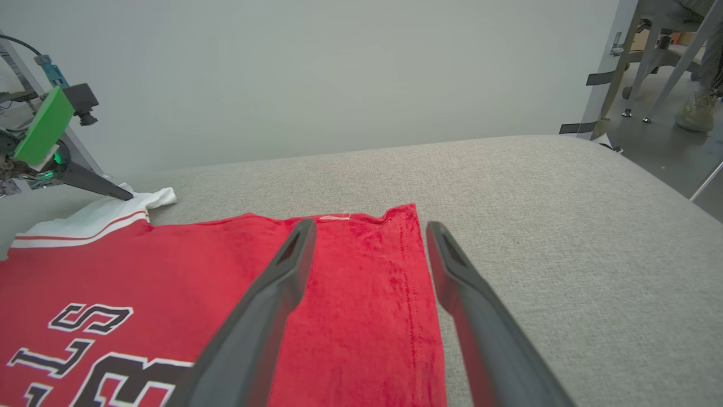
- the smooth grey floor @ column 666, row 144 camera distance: 100 cm
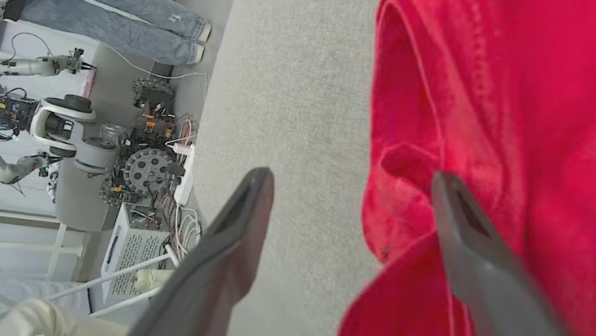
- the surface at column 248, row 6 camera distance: 37 cm
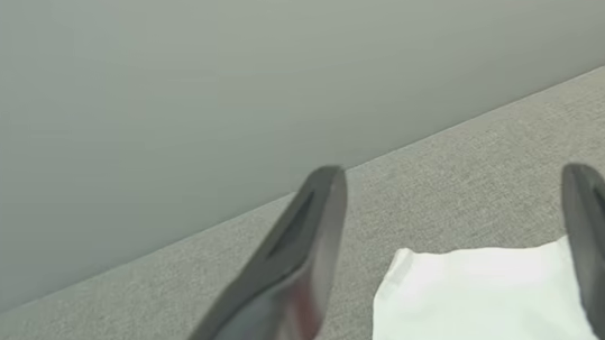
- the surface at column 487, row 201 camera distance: 31 cm
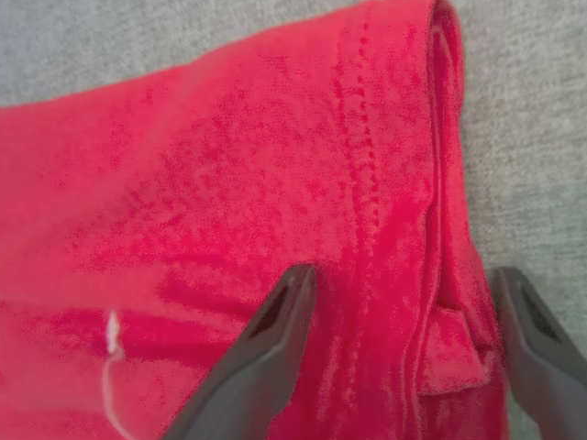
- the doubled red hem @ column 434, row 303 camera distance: 9 cm
